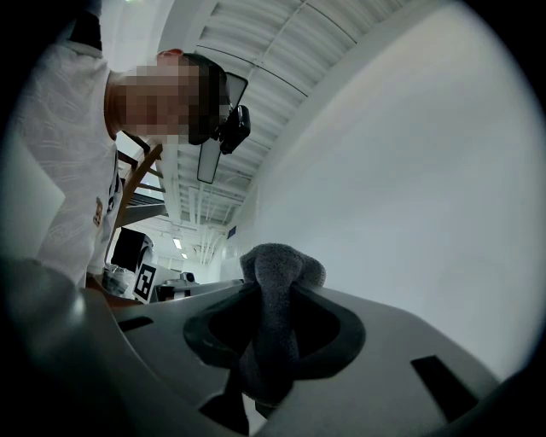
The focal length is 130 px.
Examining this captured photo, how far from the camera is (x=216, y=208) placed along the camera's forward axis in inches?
95.78

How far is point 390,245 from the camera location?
260 mm

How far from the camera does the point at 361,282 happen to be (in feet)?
0.989

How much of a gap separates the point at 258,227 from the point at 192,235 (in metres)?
3.499

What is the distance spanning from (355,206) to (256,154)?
1.555 m

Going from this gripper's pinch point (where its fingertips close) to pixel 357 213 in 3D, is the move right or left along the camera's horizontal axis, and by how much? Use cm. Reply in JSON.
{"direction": "right", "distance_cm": 27.2}

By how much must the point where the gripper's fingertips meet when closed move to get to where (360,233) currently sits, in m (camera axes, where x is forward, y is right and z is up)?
(0.240, 0.267, 0.008)

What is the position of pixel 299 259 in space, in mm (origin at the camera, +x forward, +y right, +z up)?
(100, 20, -33)

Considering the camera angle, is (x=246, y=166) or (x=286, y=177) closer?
(x=286, y=177)

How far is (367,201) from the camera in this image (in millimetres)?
348

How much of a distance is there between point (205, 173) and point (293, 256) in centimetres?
166.6

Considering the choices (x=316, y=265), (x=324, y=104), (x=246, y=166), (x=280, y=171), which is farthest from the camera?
(x=246, y=166)

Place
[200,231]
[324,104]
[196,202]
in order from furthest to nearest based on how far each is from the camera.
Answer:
[200,231] > [196,202] > [324,104]

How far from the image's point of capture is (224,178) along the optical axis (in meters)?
1.927

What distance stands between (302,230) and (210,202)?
2100 mm

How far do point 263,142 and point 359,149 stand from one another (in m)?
1.337

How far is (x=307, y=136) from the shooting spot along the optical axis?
0.775 meters

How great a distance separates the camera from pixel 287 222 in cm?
72.8

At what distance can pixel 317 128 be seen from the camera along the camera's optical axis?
2.252 ft

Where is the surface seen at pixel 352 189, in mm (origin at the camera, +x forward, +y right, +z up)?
(406, 275, 105)

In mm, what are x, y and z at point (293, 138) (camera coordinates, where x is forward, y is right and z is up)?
(966, 159, 671)

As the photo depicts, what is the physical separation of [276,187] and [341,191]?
0.619 m

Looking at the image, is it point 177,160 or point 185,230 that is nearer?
point 177,160

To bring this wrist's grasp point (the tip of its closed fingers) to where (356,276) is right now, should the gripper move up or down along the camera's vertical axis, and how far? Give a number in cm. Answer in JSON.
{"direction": "down", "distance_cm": 11.8}

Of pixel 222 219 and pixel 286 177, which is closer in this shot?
pixel 286 177

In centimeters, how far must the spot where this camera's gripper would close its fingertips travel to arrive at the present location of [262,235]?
88.0

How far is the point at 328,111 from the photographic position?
24.32 inches
